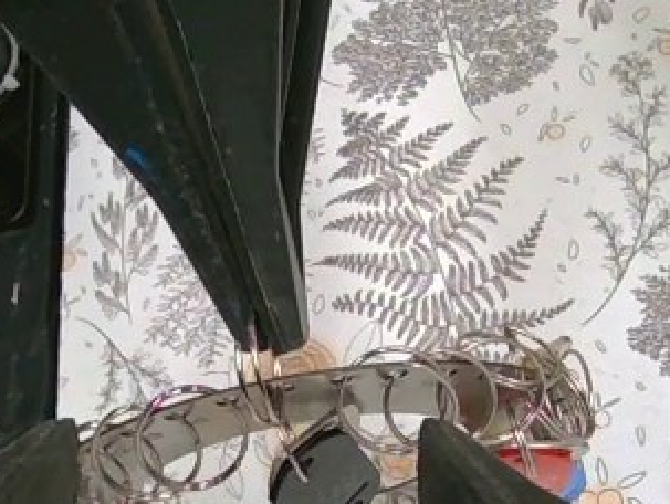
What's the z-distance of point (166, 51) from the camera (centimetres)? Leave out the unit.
12.9
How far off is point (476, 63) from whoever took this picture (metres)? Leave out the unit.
0.425
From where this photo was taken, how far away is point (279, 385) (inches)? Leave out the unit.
6.7
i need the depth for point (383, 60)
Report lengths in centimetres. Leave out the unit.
43.8
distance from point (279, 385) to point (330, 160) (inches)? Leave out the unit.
10.2
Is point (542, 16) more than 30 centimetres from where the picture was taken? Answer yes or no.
yes
